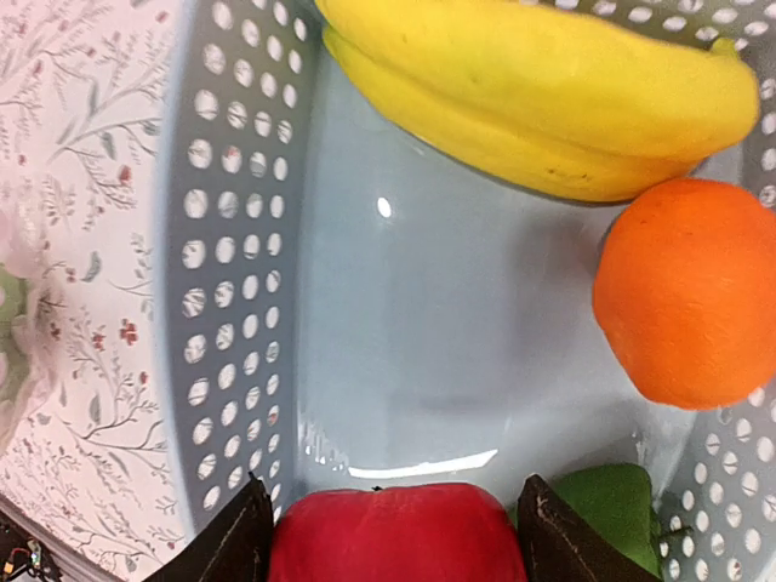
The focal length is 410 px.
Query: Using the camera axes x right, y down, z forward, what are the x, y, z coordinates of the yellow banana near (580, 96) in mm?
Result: (46, -47, 86)
